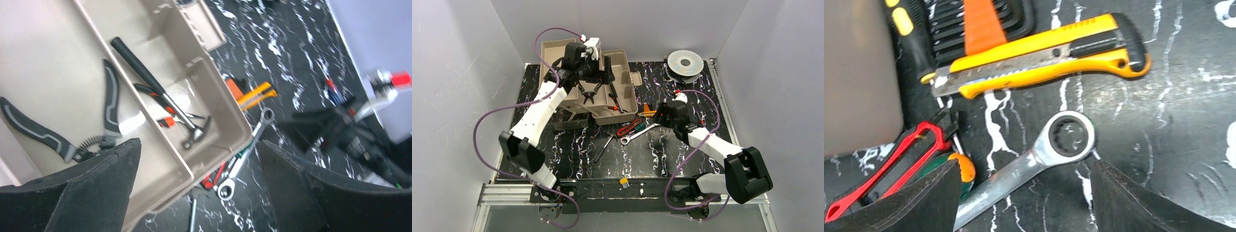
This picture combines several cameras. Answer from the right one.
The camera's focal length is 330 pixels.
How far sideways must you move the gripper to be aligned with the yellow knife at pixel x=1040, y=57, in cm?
1.1 right

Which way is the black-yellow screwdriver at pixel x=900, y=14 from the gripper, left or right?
left

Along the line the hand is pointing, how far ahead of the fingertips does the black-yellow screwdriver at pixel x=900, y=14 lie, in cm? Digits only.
12.8

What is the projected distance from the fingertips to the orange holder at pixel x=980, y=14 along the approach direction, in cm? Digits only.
12.1

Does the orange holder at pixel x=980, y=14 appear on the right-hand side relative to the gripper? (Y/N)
N.

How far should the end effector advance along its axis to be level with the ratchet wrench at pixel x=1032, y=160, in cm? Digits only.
3.8

